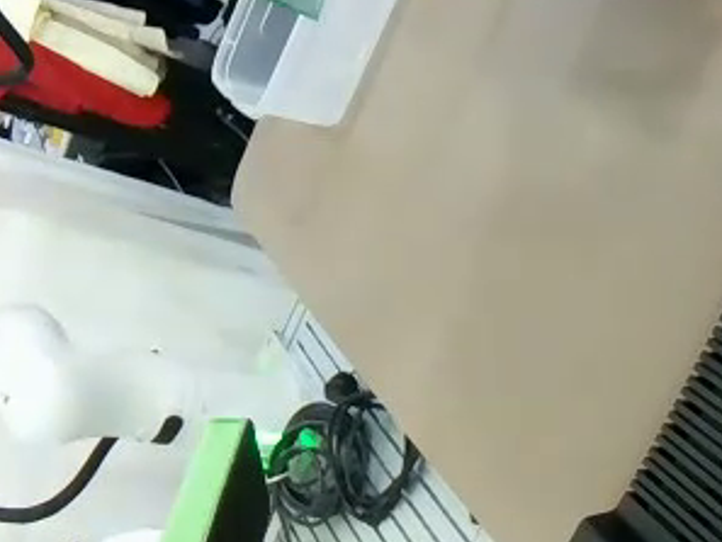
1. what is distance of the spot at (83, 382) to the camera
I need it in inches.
39.0 inches
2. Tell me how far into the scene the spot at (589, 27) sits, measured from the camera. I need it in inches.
25.2 inches
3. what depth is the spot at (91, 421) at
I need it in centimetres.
100.0 centimetres
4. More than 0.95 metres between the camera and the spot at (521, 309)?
no
